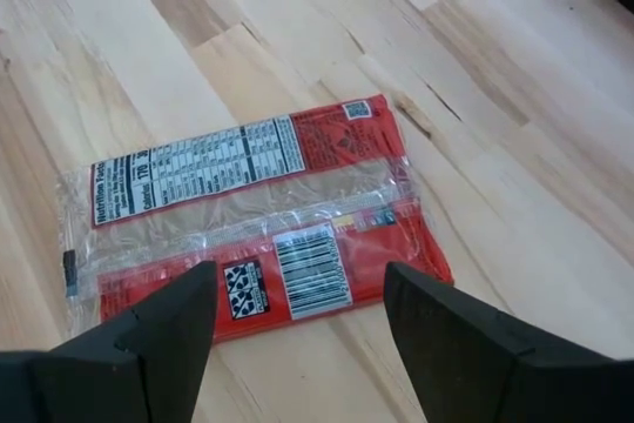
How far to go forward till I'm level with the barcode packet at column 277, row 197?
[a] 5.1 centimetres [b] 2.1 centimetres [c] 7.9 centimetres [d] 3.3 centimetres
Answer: [c] 7.9 centimetres
